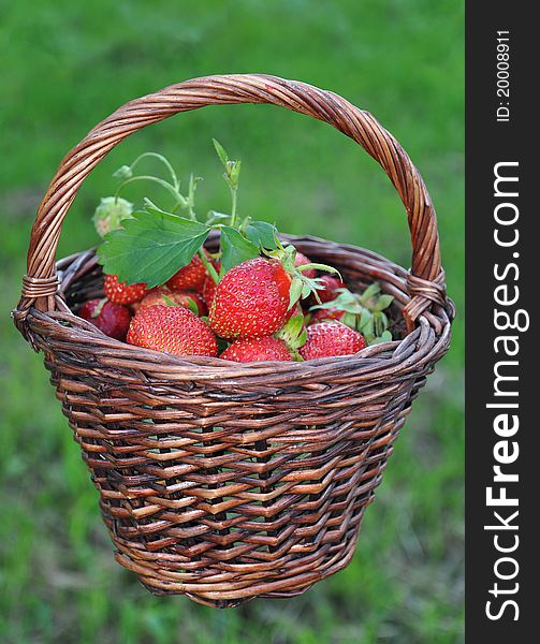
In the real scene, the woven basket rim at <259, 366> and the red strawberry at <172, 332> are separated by 2.4 in, point to point.
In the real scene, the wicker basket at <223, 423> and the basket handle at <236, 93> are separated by 5.5 in, point to point.
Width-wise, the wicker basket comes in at 6.0 in.
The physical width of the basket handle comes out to 6.2 in.
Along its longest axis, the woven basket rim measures 6.7 in.
